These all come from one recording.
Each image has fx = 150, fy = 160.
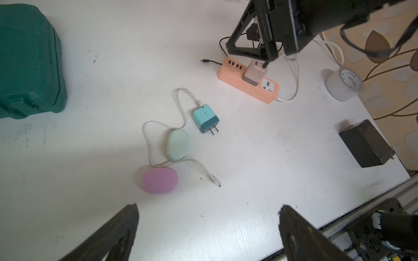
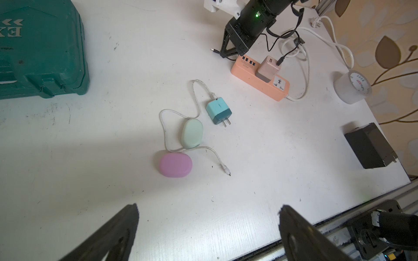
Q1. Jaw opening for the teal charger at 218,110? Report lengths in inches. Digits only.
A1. 1.8

